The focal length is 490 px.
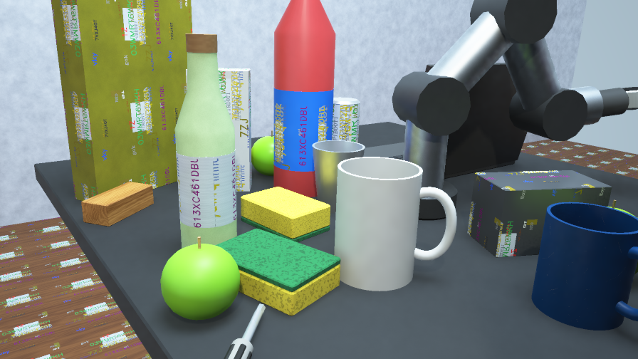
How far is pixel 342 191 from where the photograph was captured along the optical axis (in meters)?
0.467

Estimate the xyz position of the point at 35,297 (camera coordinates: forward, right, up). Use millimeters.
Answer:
(1857, -1068, -444)

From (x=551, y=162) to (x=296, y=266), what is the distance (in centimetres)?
71.4

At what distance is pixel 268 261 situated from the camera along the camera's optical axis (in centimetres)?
46.0

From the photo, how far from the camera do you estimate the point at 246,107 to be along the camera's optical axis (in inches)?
27.95

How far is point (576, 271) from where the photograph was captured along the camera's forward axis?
1.357ft

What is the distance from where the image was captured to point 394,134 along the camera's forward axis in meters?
1.185

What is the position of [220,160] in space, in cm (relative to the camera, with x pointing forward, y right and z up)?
(49.4, -9.9, 1.9)

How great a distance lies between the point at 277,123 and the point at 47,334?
1.385m

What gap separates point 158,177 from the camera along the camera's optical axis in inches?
29.52

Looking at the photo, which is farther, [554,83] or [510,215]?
[554,83]

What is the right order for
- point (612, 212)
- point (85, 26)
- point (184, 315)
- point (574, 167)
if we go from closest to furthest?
point (184, 315), point (612, 212), point (85, 26), point (574, 167)

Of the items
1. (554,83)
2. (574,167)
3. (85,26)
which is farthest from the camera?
(574,167)

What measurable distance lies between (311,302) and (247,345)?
0.095 m

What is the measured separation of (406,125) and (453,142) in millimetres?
182

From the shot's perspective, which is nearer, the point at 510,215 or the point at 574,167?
the point at 510,215

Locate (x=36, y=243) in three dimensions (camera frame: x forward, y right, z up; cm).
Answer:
(230.8, -132.1, -29.8)

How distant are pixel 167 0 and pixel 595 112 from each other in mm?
641

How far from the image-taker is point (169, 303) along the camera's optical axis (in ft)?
1.314

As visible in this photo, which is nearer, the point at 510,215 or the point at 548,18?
the point at 510,215

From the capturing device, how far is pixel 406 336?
1.328 ft

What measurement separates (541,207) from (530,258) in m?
0.059

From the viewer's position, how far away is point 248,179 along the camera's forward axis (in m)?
0.742
